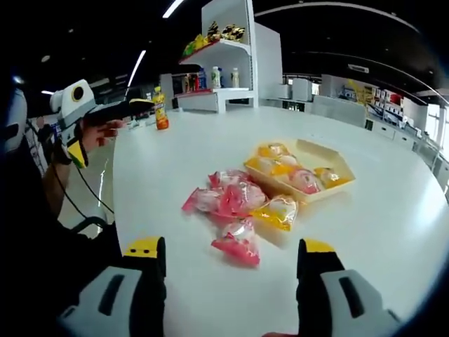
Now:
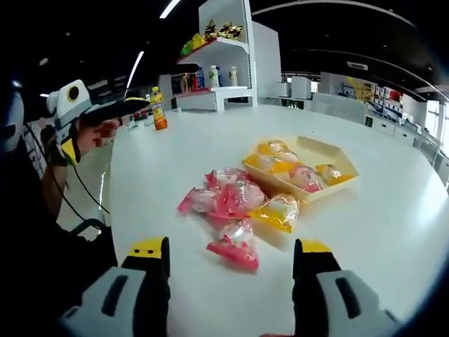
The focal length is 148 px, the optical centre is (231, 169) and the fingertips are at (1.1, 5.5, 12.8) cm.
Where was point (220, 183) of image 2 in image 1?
[223, 184]
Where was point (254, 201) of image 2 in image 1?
[255, 202]
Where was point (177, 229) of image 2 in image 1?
[180, 227]
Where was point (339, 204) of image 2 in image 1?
[336, 206]
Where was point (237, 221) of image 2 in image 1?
[239, 220]
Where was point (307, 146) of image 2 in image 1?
[307, 149]
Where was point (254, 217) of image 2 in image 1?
[255, 216]
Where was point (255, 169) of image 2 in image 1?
[256, 171]
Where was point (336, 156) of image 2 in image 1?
[334, 160]
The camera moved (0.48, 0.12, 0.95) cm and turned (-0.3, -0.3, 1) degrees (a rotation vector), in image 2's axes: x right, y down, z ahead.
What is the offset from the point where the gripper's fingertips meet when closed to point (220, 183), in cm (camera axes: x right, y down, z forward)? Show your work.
Same point in image 1: (223, 184)
Lens distortion: small
Without the rotation = (223, 184) rotated by (0.3, 0.3, -1) degrees = (224, 183)
Parallax in x = 224 - 220 = 4 px, too small to triangulate
Estimated depth ≈ 20.8 cm
Right of the camera = (x - centre x) * depth / focal length = (220 - 231) * 20.8 / 148 = -1.5 cm
Down from the camera = (y - centre y) * depth / focal length = (183 - 169) * 20.8 / 148 = 2.0 cm
Offset = (right, down, depth) - fingertips = (-1.5, 2.0, 20.8) - (1.1, 5.5, 12.8) = (-2.6, -3.5, 8.0) cm
Would closing now pinch that exact spot? no
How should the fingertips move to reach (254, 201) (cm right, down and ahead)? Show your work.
Same point in image 1: (255, 202)
Lens distortion: small
Without the rotation = (255, 202) rotated by (0.3, 0.3, -1) degrees = (256, 201)
Parallax in x = 256 - 254 = 2 px, too small to triangulate
Estimated depth ≈ 17.1 cm
Right of the camera ≈ 2.8 cm
Down from the camera ≈ 3.9 cm
Offset = (right, down, depth) - fingertips = (2.8, 3.9, 17.1) - (1.1, 5.5, 12.8) = (1.7, -1.6, 4.3) cm
Would closing now pinch that exact spot? no
